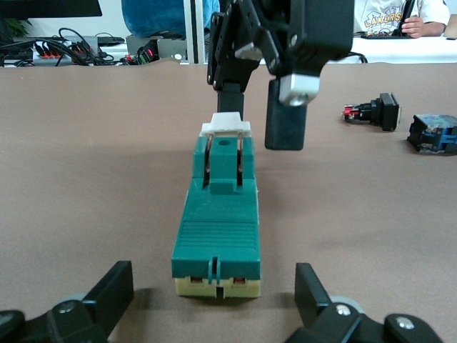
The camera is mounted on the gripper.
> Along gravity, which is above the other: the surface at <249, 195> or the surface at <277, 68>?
the surface at <277, 68>
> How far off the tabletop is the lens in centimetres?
roughly 13.2 cm
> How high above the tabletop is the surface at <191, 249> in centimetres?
roughly 2.8 cm
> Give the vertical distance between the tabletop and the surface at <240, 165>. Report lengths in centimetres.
roughly 3.7 cm
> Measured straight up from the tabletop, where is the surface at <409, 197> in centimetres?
roughly 0.0 cm
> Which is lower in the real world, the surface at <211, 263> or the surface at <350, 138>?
the surface at <350, 138>
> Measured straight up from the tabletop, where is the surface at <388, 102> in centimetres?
roughly 3.0 cm
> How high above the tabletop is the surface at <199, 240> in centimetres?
roughly 2.9 cm
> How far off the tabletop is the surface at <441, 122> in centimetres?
roughly 2.8 cm
